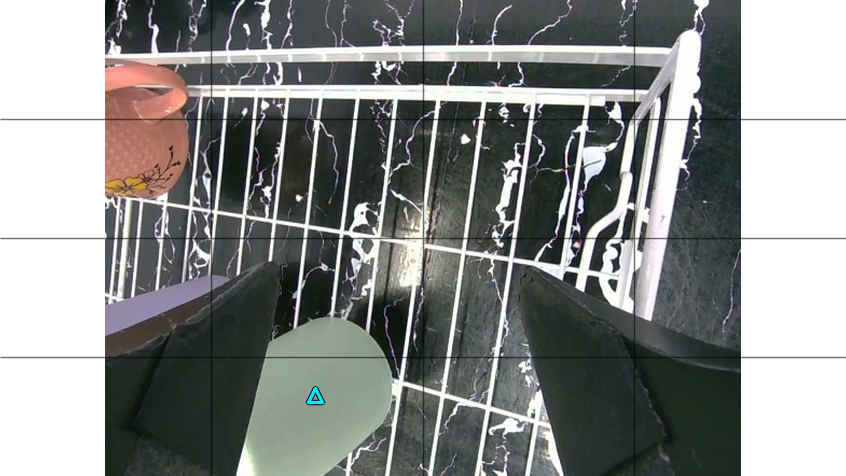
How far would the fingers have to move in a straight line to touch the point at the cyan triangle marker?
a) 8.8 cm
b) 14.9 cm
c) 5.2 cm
a)
